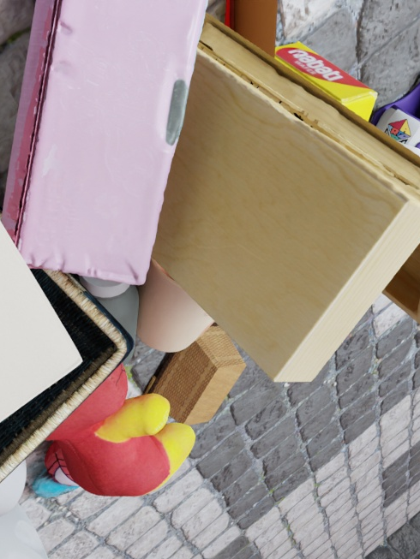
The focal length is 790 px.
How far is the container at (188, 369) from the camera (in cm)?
86.8
